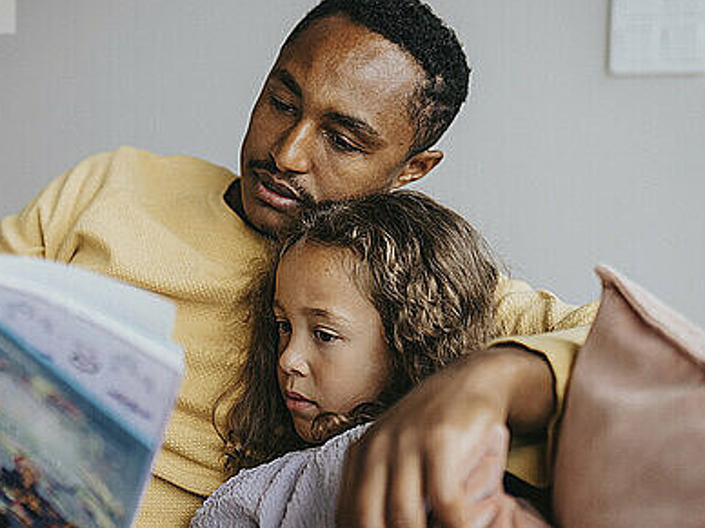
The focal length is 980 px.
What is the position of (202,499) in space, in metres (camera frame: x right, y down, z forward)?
(-0.17, 0.27, 1.12)

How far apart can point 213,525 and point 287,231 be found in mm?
394

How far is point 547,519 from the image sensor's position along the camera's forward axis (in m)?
0.80

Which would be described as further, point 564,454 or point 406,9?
point 406,9

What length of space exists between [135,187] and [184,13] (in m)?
0.99

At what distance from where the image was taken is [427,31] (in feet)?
4.17

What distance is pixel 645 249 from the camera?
1726 millimetres

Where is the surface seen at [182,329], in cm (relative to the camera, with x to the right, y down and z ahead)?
(-21, 8, 121)

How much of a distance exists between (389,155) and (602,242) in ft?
2.14

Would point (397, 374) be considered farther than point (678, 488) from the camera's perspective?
Yes

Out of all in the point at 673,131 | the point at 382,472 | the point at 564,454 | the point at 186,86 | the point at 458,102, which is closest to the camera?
the point at 382,472

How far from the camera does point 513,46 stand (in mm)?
1799

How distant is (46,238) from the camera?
1.35 meters

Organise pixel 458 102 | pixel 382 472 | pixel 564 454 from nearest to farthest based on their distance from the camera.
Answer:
pixel 382 472
pixel 564 454
pixel 458 102

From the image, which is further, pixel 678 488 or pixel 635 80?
pixel 635 80

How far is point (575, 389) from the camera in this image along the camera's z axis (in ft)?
2.57

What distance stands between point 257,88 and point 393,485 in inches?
64.0

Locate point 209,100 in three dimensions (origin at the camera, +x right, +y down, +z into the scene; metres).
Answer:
(-0.33, -0.37, 2.22)

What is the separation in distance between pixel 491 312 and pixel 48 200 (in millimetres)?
659

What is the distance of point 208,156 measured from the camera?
7.37 feet

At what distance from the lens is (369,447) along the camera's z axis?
0.67 m

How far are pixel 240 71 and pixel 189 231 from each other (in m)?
0.94

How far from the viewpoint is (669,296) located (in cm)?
172
